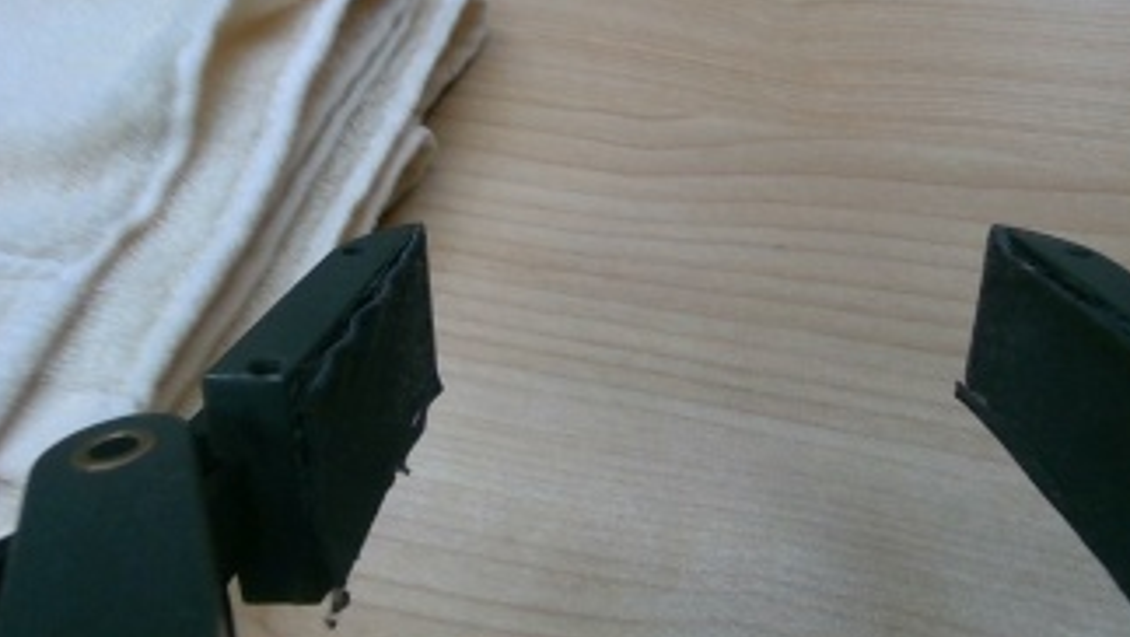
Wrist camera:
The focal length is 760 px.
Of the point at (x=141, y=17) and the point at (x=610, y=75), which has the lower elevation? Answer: the point at (x=610, y=75)
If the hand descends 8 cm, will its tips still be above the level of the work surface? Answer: no
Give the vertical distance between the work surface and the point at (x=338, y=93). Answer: ~3.1 cm
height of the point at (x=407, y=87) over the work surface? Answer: ~2.2 cm
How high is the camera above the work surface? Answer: ~13.9 cm
